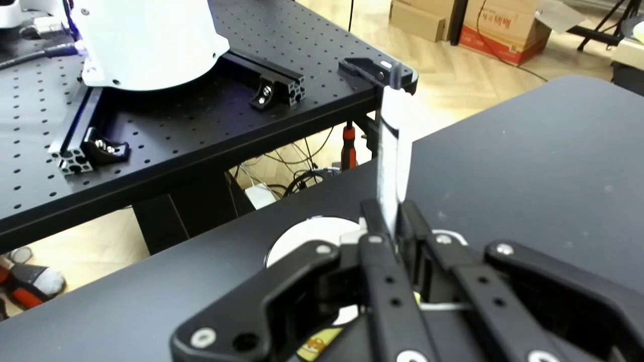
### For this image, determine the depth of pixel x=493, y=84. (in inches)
86.0 inches.

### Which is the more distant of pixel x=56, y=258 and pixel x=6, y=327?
Pixel x=56, y=258.

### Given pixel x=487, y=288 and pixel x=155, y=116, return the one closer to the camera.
Pixel x=487, y=288.

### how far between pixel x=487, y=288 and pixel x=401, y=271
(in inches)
0.9 inches.

